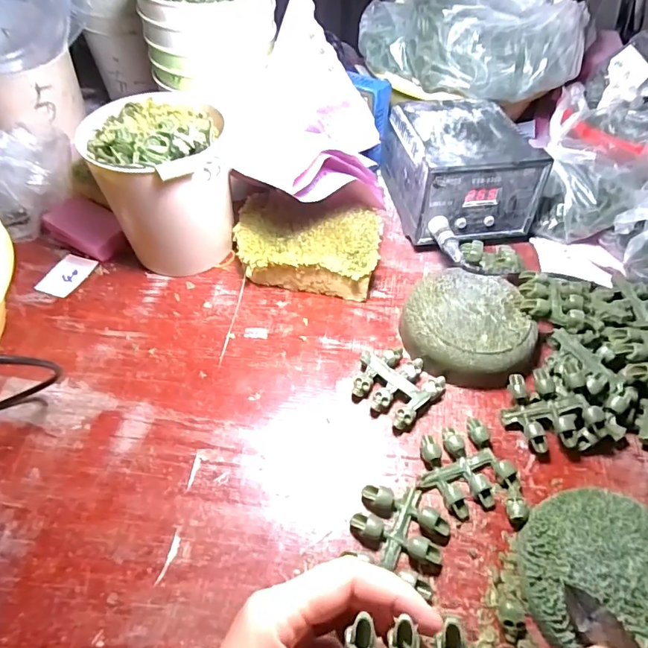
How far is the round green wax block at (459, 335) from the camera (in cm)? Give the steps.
Endpoints: (398, 328), (538, 328)
Real size ≈ 11.4 cm
Apparent size = 538 − 398 = 140 px
Focal length ≈ 460 px
Distance from the camera = focal length × real size ÷ apparent size = 460 × 11.4 ÷ 140 = 37.5 cm
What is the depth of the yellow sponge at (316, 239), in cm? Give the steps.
Endpoints: (232, 230), (380, 256)
Real size ≈ 14.0 cm
Apparent size = √((380 − 232)² + (256 − 230)²) = 150 px
Distance from the camera = focal length × real size ÷ apparent size = 460 × 14.0 ÷ 150 = 42.9 cm
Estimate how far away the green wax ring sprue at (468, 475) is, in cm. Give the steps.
Endpoints: (416, 486), (521, 487)
Real size ≈ 7.2 cm
Apparent size = √((521 − 416)² + (487 − 486)²) = 105 px
Distance from the camera = focal length × real size ÷ apparent size = 460 × 7.2 ÷ 105 = 31.5 cm
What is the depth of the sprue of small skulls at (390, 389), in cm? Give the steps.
Endpoints: (363, 351), (433, 402)
Real size ≈ 6.7 cm
Apparent size = √((433 − 363)² + (402 − 351)²) = 87 px
Distance from the camera = focal length × real size ÷ apparent size = 460 × 6.7 ÷ 87 = 35.4 cm
